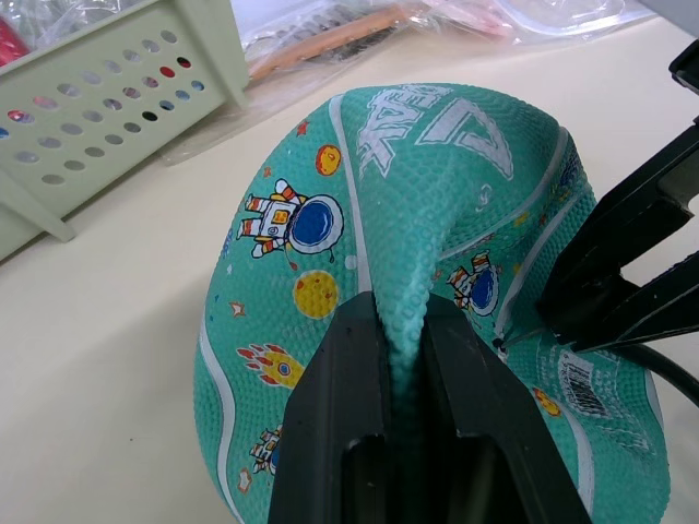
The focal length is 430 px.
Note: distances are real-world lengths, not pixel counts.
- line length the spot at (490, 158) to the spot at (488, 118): 0.6 in
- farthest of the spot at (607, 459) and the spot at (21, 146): The spot at (21, 146)
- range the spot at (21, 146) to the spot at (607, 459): 13.3 in
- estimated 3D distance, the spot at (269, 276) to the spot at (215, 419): 1.7 in
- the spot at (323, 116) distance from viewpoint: 4.9 in
